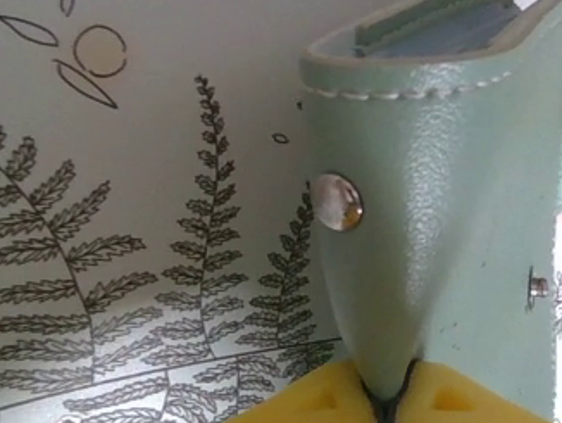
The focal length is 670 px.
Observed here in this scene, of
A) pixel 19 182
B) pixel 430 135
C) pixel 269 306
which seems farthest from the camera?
pixel 269 306

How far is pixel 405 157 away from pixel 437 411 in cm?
2.9

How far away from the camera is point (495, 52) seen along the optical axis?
7.9 centimetres

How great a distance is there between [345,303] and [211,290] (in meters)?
0.04

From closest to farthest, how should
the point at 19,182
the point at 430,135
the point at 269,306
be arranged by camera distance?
the point at 430,135, the point at 19,182, the point at 269,306

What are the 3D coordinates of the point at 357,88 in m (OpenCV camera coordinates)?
(0.009, -0.014, 0.073)

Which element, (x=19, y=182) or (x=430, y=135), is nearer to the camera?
(x=430, y=135)

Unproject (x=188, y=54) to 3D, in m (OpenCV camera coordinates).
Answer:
(-0.014, -0.024, 0.104)

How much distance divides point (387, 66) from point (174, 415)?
0.07m

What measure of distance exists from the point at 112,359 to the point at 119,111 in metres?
0.04

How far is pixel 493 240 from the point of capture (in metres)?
0.10

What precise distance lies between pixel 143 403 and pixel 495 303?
0.06 m

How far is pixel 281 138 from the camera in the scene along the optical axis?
0.12 meters

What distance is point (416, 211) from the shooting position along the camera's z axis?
79mm

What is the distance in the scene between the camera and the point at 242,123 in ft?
0.37

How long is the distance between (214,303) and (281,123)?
0.03 m

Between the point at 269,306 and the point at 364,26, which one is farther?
the point at 269,306

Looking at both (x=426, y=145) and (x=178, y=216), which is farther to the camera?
(x=178, y=216)

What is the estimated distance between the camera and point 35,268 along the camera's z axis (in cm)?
10.0

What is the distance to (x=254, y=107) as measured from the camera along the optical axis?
112 millimetres

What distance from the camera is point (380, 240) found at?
3.15 inches

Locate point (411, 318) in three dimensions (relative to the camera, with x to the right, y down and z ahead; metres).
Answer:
(0.016, 0.013, 0.083)

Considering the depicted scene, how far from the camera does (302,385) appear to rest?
0.282 feet
